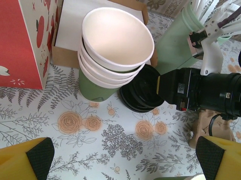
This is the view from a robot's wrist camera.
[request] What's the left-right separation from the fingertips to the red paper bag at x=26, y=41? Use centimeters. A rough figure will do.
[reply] 11cm to the left.
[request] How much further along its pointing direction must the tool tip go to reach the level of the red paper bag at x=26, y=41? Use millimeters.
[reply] 96mm.
